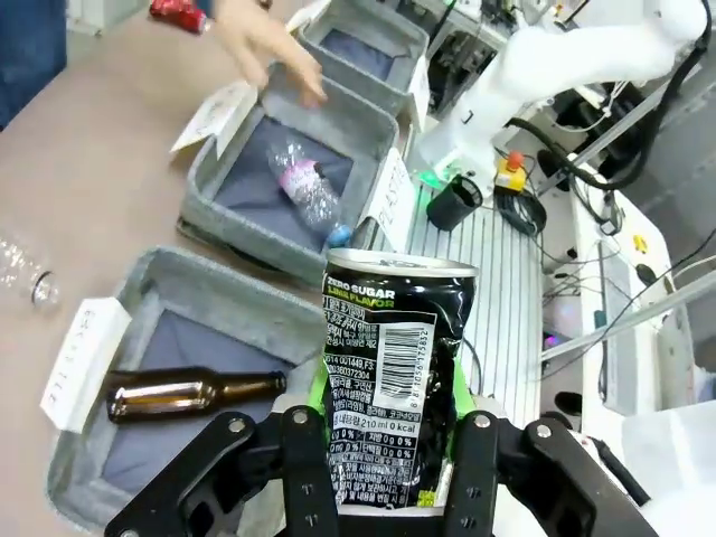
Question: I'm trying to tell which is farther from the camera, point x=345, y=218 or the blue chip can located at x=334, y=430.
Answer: Not in view.

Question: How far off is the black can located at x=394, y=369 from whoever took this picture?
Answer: 12.5 centimeters.

